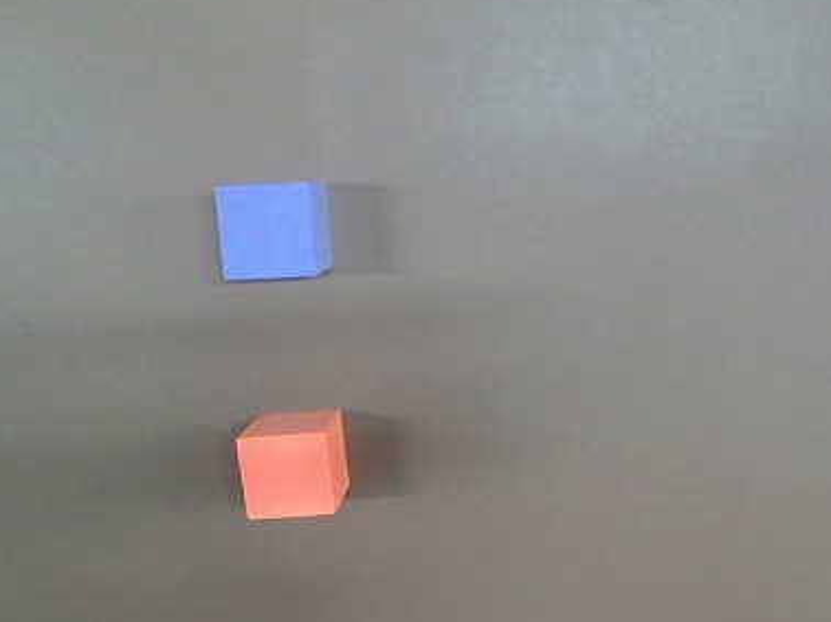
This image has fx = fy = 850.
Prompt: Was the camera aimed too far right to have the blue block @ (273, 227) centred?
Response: yes

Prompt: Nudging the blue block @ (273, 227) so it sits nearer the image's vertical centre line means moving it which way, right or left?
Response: right

